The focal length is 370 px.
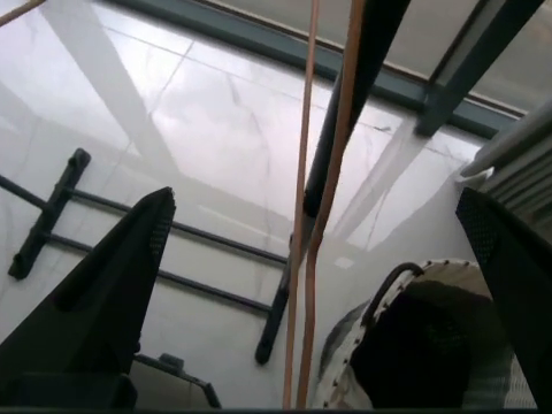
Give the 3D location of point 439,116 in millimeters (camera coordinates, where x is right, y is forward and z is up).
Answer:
(480, 1070, 264)

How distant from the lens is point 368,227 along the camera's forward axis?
3.597 ft

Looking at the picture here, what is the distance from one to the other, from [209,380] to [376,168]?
0.770m

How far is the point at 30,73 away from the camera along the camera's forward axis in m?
1.220

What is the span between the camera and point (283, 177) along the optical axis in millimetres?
1132

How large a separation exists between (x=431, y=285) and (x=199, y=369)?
631 mm

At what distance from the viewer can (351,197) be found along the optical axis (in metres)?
1.118

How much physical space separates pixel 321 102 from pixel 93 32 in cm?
80.5

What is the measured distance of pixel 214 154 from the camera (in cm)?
115.1

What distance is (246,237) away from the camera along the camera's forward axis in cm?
108.5

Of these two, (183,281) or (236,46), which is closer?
(183,281)

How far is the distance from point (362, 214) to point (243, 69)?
611mm

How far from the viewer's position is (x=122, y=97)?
119.9 centimetres

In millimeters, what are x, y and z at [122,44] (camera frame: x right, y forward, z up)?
(-511, 1249, 544)

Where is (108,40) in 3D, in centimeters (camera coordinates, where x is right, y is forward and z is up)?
(-55.9, 125.3, 55.7)

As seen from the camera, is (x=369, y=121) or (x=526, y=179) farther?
(x=369, y=121)

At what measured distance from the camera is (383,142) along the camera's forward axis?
116.3 cm

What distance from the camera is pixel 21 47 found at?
4.080ft

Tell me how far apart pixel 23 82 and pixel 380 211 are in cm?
120.6

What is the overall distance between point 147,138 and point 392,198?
77.4 centimetres

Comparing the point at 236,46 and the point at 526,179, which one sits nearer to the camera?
the point at 526,179
